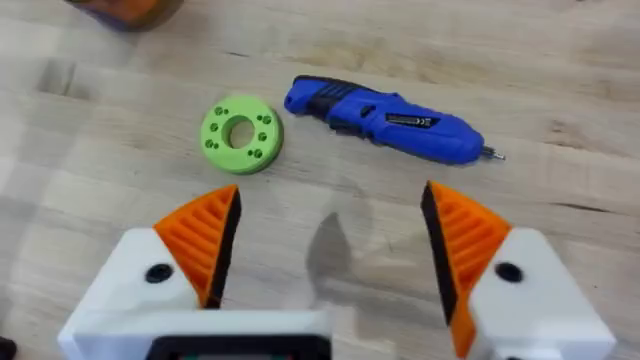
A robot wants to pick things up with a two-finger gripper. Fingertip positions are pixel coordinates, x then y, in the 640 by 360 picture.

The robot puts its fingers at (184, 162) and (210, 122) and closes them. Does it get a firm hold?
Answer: No

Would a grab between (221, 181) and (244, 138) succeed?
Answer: Yes

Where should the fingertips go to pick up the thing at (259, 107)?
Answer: [[265, 98], [266, 174]]

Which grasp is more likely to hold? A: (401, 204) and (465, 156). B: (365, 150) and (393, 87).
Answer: B

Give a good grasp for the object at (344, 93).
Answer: [[369, 152], [391, 87]]

